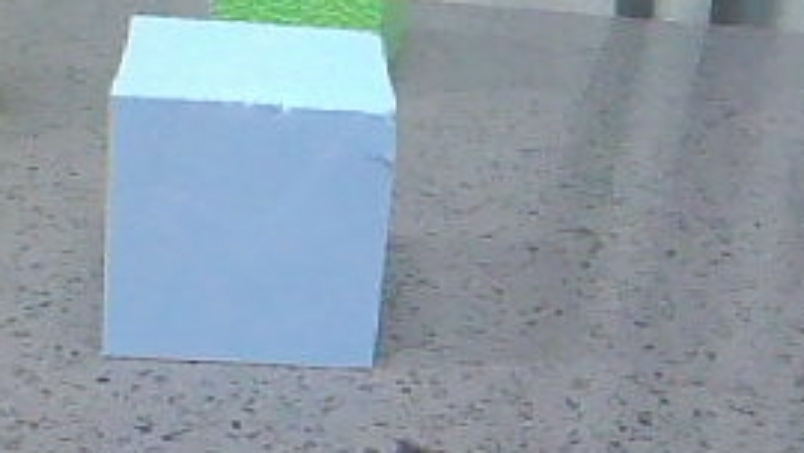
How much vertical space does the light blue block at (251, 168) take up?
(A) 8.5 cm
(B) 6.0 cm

(B) 6.0 cm

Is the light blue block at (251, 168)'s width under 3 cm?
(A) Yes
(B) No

(B) No

